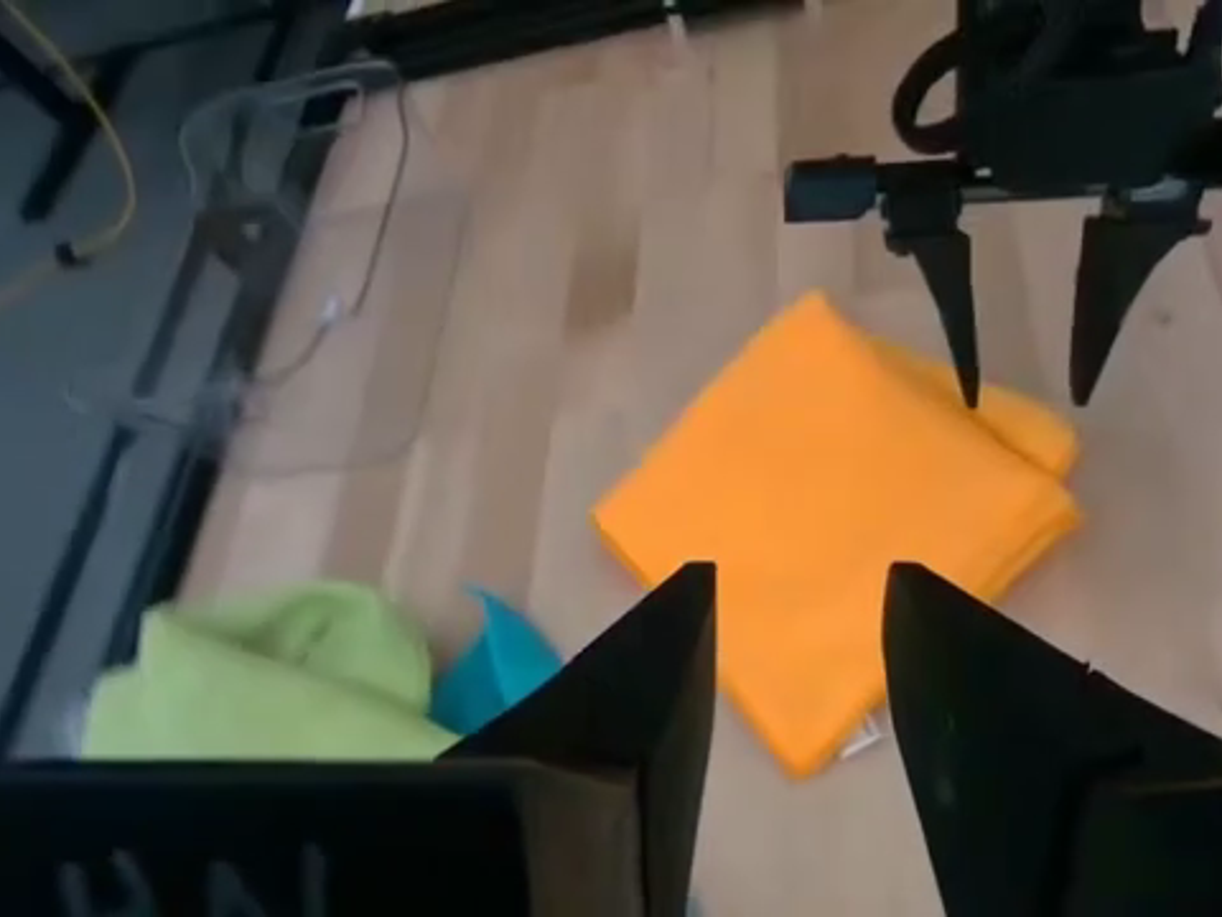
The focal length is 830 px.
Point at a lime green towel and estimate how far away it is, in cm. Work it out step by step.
Pixel: (278, 676)
Edges: (110, 672), (431, 672)
Size in the image = 431 − 110 = 321 px
Real size ≈ 14.6 cm
Depth = focal length × real size ÷ size in the image = 830 × 14.6 ÷ 321 = 37.8 cm
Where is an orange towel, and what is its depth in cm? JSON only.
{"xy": [828, 472], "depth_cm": 41.5}
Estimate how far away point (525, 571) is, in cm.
45.4
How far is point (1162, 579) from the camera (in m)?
0.372
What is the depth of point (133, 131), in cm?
253.0
